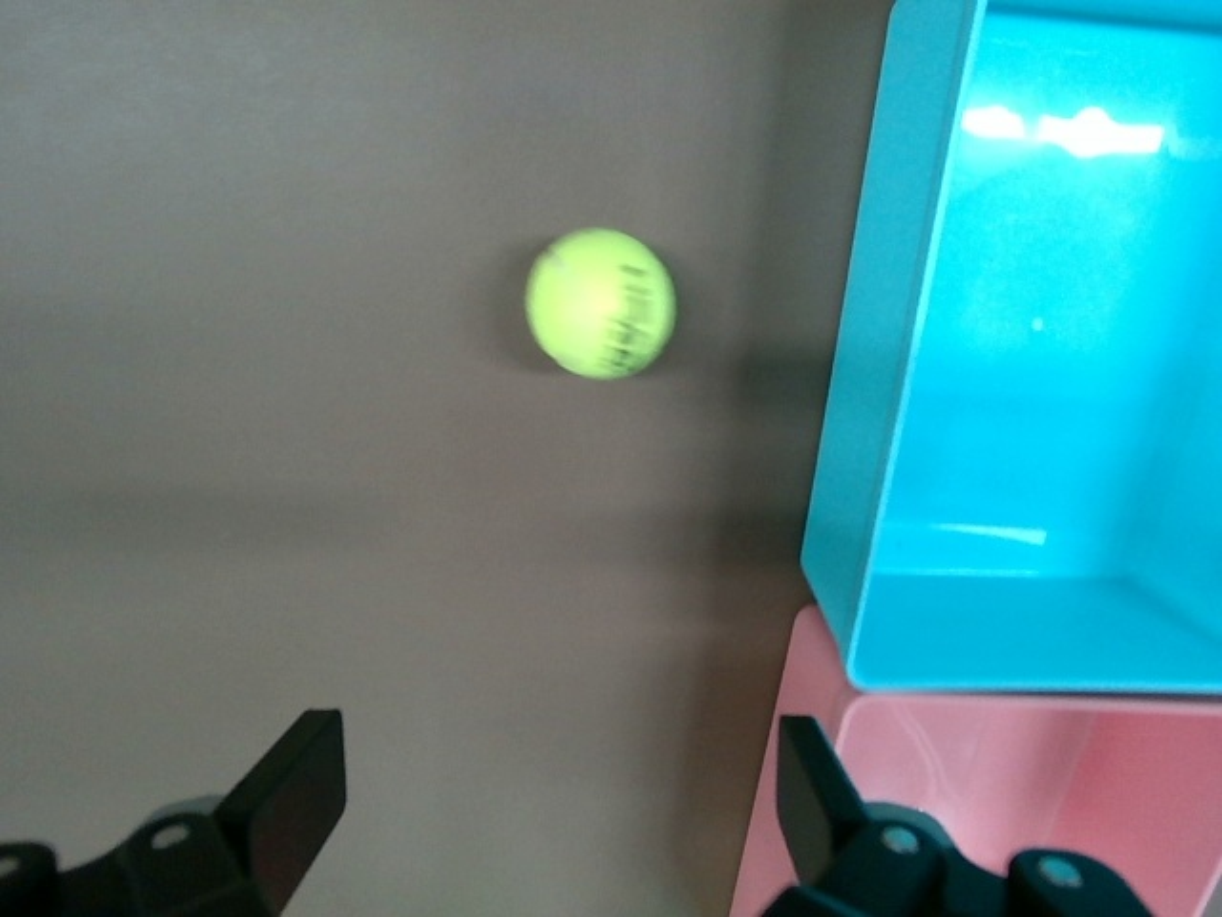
How is the tennis ball positioned relative to the camera? Give its x, y, z in centimeters, where the axes are x right, y down, z forward.
-0.7, -6.8, 31.8
